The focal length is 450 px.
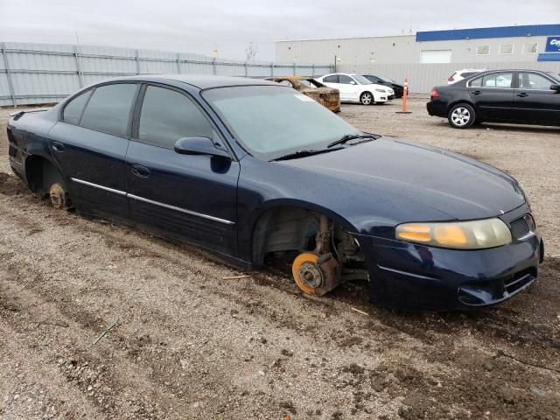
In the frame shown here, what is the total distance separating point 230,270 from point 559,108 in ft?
34.2

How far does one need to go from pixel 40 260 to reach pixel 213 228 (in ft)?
5.22

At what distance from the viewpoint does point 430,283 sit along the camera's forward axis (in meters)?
2.52

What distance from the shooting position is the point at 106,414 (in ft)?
6.82

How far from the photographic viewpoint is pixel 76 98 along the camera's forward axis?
440 centimetres

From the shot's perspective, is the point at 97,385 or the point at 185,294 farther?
the point at 185,294

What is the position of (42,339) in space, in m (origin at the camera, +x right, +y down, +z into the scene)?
(-1.40, 0.76, 2.65)

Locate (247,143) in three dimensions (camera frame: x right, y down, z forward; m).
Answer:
(-0.23, -0.48, 3.22)

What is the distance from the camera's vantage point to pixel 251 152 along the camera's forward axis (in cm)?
315

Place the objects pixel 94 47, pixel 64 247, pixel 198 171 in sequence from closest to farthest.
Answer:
1. pixel 198 171
2. pixel 64 247
3. pixel 94 47

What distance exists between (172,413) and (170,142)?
2086mm

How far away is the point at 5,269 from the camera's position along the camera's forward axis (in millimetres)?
3570

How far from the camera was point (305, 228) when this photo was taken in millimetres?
3217

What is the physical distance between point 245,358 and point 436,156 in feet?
6.83

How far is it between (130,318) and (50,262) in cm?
126

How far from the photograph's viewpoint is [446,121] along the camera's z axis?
47.1 feet

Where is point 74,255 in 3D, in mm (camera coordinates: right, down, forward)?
(-1754, 385, 3848)

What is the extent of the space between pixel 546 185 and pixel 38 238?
6.32 m

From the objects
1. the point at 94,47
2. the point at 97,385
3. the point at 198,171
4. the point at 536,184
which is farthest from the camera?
the point at 94,47

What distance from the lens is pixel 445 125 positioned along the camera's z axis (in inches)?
519

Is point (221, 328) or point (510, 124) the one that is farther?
point (510, 124)

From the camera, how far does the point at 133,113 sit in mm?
3793

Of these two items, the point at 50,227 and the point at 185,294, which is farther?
the point at 50,227
